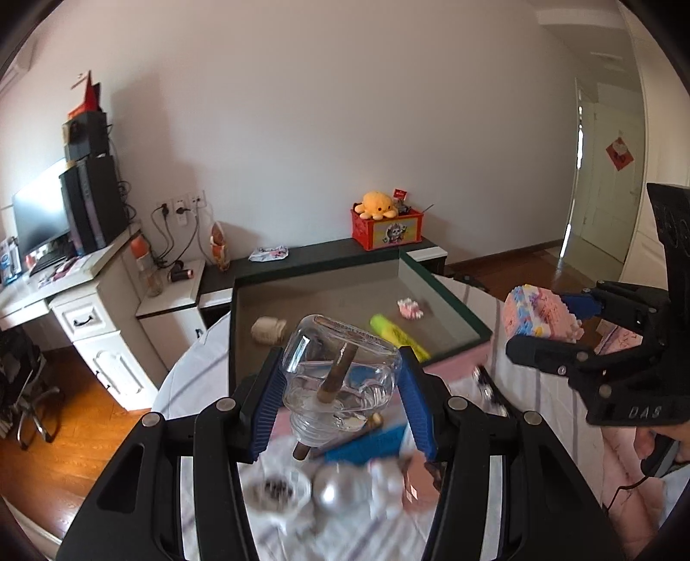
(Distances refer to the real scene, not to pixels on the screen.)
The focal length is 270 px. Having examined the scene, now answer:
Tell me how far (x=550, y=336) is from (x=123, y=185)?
1519mm

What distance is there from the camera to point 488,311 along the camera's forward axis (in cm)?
37.5

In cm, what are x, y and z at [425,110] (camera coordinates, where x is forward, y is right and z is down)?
(123.7, 50.1, -99.8)

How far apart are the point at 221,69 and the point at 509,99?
1919 millimetres

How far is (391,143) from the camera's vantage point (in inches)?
50.63

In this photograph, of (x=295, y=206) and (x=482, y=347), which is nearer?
(x=482, y=347)

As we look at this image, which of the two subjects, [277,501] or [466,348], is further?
[466,348]

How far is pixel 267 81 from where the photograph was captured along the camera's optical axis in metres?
0.945

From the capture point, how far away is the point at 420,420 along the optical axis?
0.077 meters

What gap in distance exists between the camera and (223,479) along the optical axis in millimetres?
45

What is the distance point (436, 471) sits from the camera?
151 mm

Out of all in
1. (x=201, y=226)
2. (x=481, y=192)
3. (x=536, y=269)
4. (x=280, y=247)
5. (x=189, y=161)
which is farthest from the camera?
(x=536, y=269)

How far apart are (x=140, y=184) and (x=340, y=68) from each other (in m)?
1.135

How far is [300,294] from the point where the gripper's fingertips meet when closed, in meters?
0.308

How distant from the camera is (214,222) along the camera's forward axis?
1194mm

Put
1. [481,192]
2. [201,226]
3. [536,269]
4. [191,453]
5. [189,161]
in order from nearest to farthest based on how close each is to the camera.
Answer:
[191,453] < [189,161] < [201,226] < [481,192] < [536,269]

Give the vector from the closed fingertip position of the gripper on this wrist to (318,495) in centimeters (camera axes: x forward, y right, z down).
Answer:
(2.4, -1.6, 12.6)

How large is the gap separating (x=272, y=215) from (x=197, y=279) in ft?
1.604

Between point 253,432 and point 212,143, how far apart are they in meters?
1.301

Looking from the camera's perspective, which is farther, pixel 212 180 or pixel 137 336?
pixel 212 180

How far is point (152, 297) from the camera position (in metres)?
0.960

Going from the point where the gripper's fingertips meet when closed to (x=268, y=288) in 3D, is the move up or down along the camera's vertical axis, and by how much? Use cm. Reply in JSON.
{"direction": "up", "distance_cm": 2.7}

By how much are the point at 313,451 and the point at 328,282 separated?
0.279m

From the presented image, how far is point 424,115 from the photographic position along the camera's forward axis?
1250mm

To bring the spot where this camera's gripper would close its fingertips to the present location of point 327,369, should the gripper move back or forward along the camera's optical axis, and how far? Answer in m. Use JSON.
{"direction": "back", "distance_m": 0.026}

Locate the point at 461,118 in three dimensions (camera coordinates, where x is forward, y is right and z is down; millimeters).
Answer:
(1312, 778, -1050)

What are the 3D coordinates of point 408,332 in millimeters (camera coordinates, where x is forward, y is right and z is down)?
(349, 94, 67)
